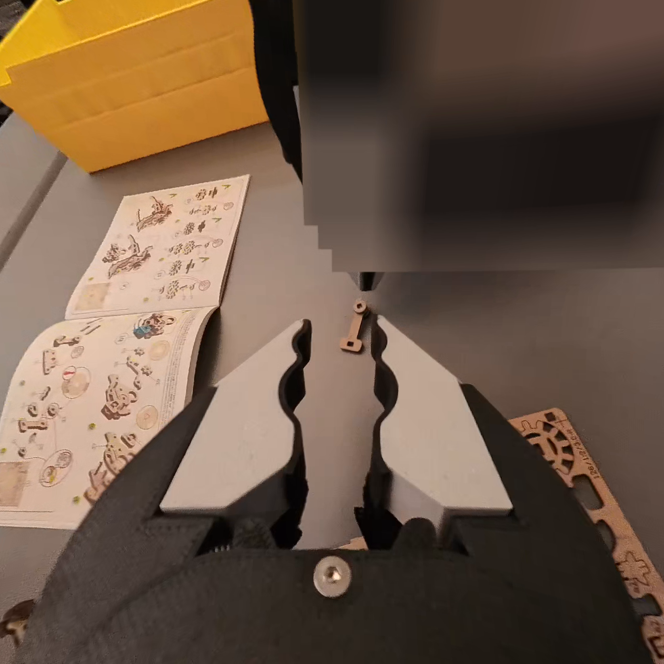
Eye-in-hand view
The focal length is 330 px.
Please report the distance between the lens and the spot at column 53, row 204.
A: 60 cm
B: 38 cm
B: 38 cm
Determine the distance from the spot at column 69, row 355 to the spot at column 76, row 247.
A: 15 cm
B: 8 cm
A: 15 cm
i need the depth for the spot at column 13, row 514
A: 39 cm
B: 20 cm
B: 20 cm
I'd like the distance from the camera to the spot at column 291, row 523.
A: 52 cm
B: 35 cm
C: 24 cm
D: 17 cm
D: 17 cm
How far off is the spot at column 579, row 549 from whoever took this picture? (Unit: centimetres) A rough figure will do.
5 cm
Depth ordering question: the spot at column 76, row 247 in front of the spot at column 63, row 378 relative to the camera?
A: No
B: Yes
A: No
